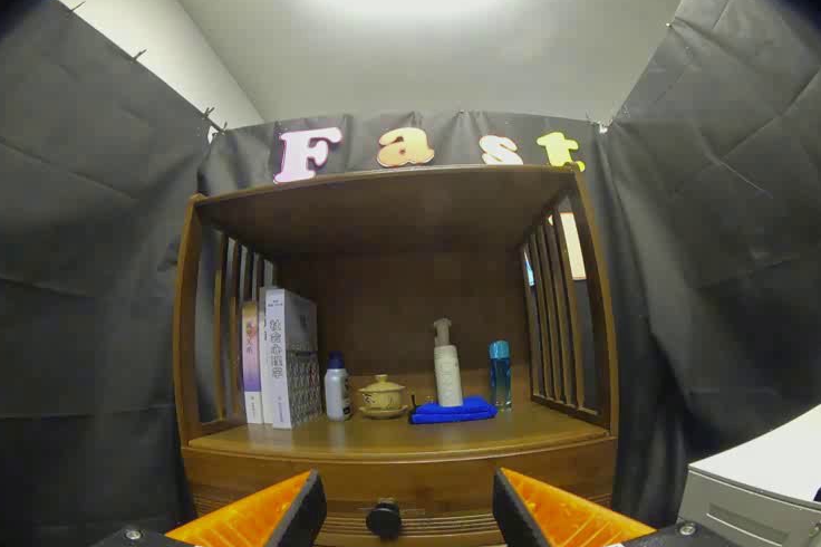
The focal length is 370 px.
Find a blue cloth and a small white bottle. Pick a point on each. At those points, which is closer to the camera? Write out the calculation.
Blue cloth: pixel (474, 410), depth ≈ 56.2 cm
Small white bottle: pixel (445, 352), depth ≈ 65.6 cm
Compare the depths: 56.2 < 65.6
Answer: blue cloth
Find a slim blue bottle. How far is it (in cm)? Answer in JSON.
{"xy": [500, 357], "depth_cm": 63.1}
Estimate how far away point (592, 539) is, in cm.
7.7
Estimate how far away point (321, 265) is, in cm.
77.2
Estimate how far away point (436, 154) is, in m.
1.500
